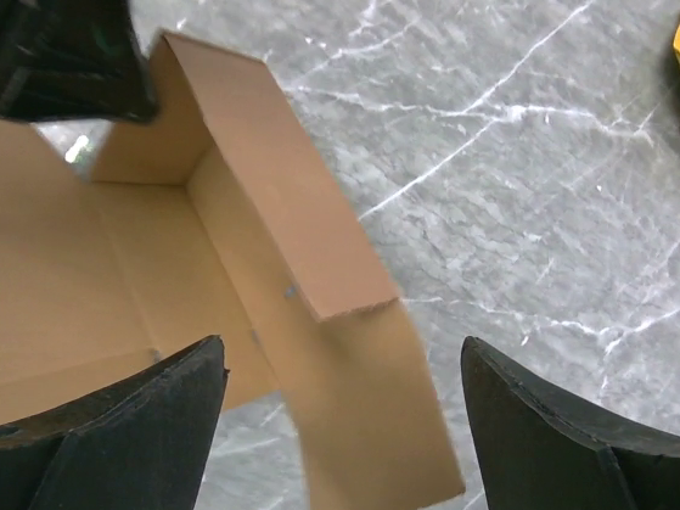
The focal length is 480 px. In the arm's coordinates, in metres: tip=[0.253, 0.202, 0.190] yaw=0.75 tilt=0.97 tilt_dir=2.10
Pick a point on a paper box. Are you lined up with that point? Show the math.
Paper box: pixel (212, 224)
Where the gripper would land if it went straight down: (288, 336)
Offset right in the picture ≈ -0.041 m
Offset up in the picture ≈ 0.066 m
Picture right, in the arm's axes = (cos(yaw), sin(yaw)) = (cos(0.75), sin(0.75)) = (0.732, 0.682)
Picture up, in the arm's axes = (-sin(yaw), cos(yaw)) = (-0.682, 0.732)
Move = offset right * picture right + offset up * picture up = -0.041 * (0.732, 0.682) + 0.066 * (-0.682, 0.732) = (-0.075, 0.020) m
New position = tip + move = (0.253, 0.202) + (-0.075, 0.020) = (0.178, 0.222) m
Distance to move = sqrt((-0.075)^2 + 0.020^2) = 0.078 m
Lined up (within 0.02 m)? 0.078 >= 0.02, so no
